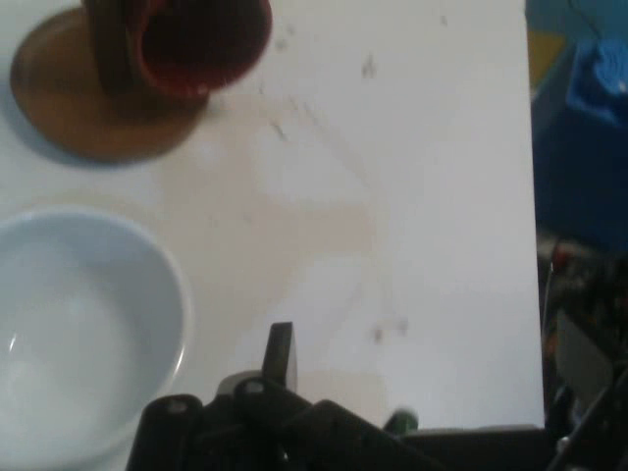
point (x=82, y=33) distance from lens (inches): 19
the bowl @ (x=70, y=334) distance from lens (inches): 15
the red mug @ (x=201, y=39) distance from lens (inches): 17
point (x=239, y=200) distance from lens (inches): 18
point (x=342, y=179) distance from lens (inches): 19
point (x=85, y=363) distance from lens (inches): 15
